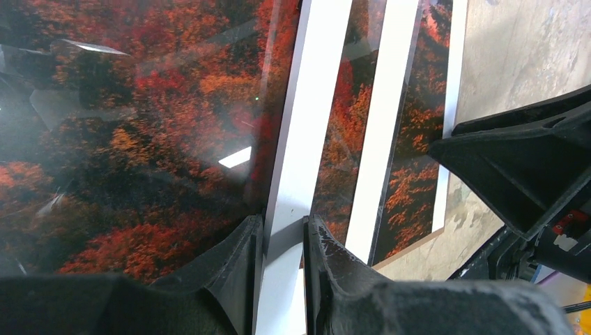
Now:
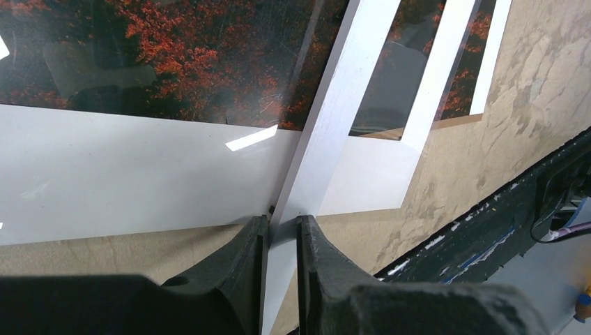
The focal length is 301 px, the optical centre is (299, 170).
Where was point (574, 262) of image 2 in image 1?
hidden
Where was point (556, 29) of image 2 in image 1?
hidden
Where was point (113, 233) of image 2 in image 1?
out of view
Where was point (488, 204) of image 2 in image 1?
hidden
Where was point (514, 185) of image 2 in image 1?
[464, 271]
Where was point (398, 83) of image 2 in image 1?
hidden
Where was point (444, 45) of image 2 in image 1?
[360, 191]
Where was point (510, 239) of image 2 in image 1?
hidden
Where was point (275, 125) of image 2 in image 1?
hidden
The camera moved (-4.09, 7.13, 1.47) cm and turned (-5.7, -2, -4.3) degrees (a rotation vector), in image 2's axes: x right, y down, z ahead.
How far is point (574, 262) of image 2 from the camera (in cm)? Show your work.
Match in image 1: hidden, so can't triangulate
Estimated depth: about 50.9 cm
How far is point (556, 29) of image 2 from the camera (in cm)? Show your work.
Match in image 1: hidden, so can't triangulate
Estimated depth: about 23.4 cm
